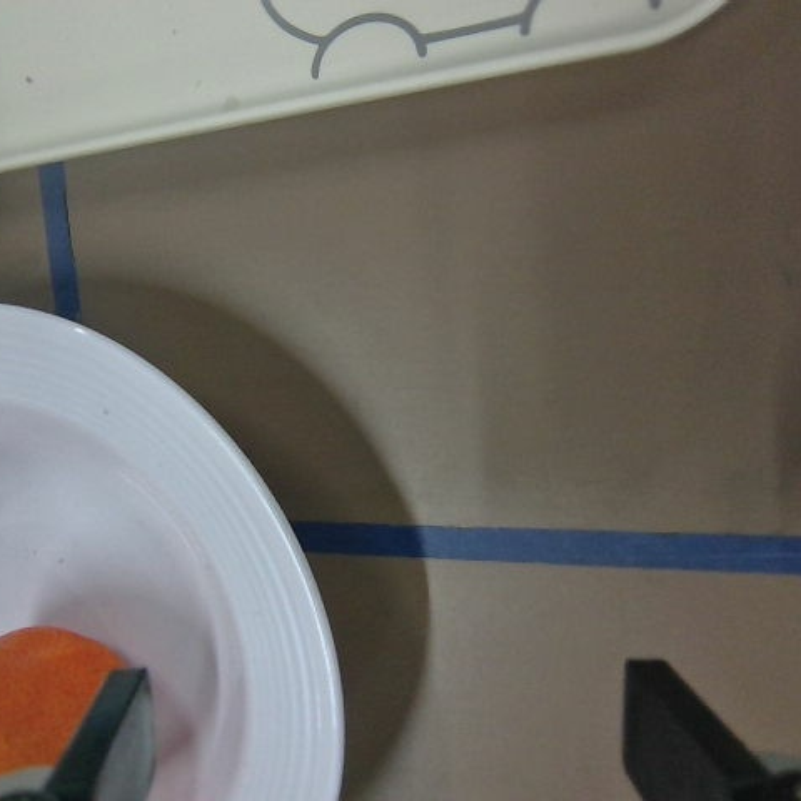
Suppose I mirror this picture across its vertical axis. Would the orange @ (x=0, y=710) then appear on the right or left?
right
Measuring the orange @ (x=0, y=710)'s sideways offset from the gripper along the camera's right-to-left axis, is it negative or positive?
positive
